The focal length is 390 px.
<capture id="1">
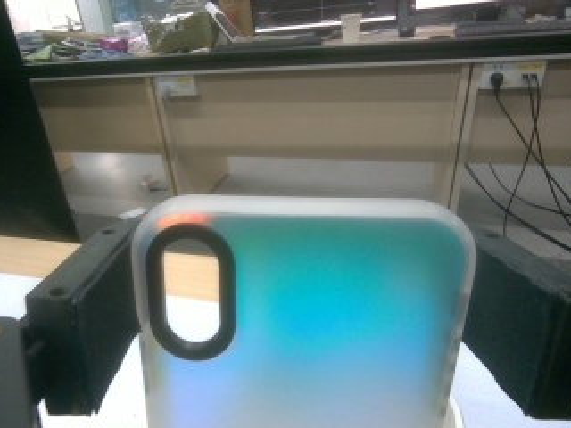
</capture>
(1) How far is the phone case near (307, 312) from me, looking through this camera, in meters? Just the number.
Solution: 0.07
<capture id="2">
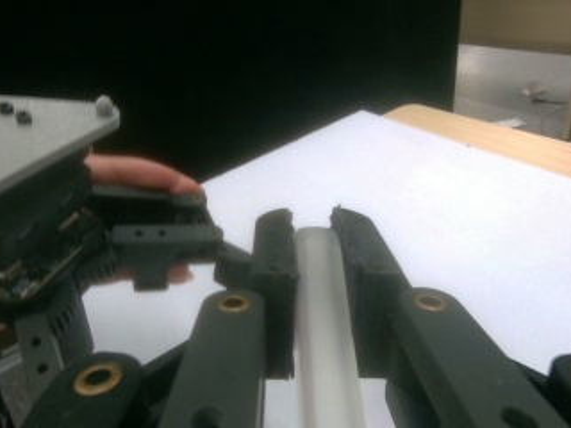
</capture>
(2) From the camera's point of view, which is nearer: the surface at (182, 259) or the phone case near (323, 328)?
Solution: phone case near (323, 328)
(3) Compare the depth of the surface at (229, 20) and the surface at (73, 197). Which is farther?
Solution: surface at (229, 20)
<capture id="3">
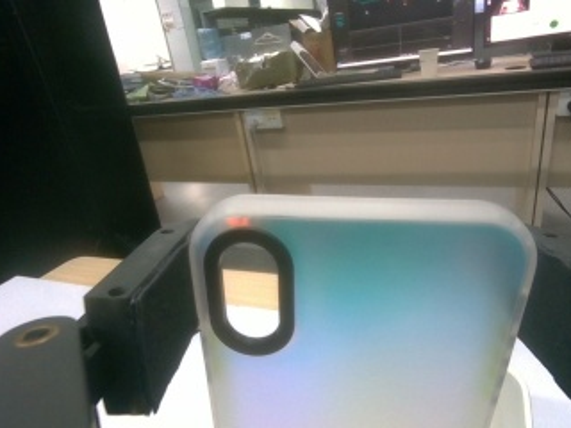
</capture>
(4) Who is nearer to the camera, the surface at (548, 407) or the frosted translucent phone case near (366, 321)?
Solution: frosted translucent phone case near (366, 321)
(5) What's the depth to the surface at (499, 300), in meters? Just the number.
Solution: 0.07
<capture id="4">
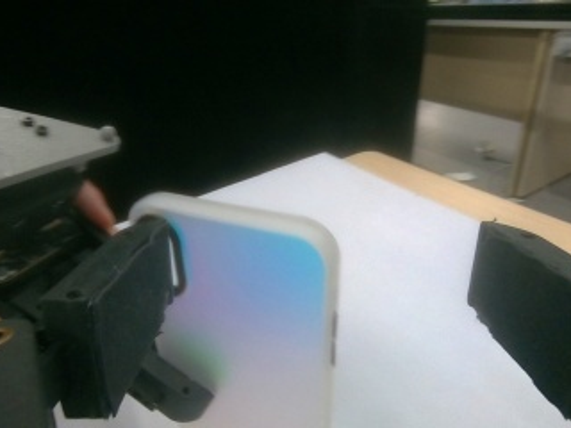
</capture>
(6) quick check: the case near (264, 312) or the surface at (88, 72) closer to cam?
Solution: case near (264, 312)
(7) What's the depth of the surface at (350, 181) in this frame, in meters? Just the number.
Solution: 0.54
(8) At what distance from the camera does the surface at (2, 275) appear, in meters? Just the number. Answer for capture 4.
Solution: 0.16
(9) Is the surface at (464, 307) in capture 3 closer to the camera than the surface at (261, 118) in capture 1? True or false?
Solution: True
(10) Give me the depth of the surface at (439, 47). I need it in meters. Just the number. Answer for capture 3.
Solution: 1.59
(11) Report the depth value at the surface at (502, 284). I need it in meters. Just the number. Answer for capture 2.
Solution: 0.29
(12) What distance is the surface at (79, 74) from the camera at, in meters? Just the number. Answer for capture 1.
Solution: 1.38
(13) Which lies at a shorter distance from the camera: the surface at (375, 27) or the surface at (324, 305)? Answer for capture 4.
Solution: surface at (324, 305)
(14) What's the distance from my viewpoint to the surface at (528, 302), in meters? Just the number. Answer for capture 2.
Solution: 0.27
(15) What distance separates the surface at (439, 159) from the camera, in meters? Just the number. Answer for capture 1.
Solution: 1.51
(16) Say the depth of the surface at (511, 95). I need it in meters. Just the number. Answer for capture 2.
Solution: 1.96
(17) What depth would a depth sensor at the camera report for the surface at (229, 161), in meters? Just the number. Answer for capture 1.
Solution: 2.36
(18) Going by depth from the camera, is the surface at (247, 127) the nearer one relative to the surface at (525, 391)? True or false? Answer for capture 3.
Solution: False
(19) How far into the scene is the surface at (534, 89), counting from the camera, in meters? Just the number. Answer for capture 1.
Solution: 1.27
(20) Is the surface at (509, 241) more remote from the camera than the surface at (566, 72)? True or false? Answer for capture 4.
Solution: False
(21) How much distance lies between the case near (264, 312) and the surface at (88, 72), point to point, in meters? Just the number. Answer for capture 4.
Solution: 0.80
